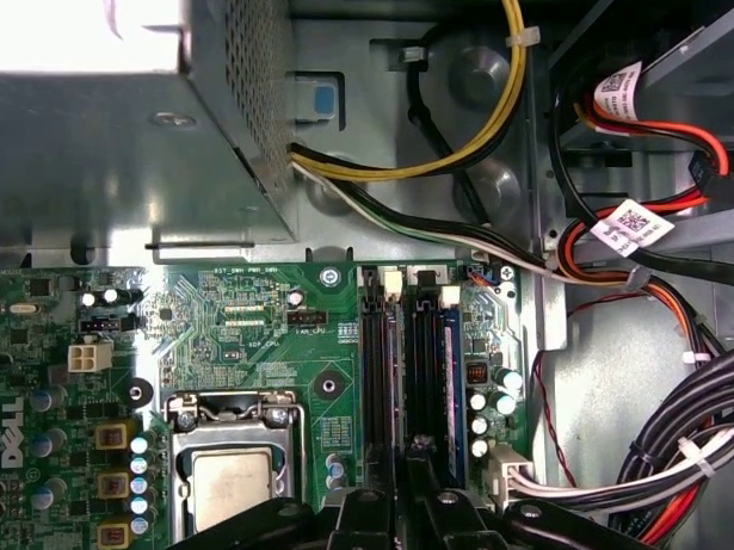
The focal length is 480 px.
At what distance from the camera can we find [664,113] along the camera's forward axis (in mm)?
163

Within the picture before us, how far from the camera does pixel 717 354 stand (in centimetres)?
15.8

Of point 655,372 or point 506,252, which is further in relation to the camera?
point 655,372

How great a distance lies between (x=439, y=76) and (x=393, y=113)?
2.7cm

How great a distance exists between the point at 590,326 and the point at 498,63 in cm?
12.5

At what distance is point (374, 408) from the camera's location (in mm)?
186

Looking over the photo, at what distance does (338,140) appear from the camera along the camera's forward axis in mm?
206

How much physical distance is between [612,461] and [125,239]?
0.226 metres

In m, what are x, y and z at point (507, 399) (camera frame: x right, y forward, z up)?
(0.055, 0.186, -0.049)

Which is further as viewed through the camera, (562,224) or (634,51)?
(562,224)

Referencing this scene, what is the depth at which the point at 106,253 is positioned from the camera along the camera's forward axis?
191 mm

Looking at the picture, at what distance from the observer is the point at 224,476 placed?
17.8cm

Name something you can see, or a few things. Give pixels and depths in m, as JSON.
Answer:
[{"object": "motherboard", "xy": [250, 332], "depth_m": 0.188}]

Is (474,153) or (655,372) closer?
(474,153)

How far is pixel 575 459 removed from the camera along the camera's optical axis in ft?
0.684

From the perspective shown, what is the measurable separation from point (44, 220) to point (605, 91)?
0.171 meters

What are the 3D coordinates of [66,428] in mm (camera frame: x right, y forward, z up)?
(-116, 181, -60)

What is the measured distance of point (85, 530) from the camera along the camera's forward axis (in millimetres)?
179
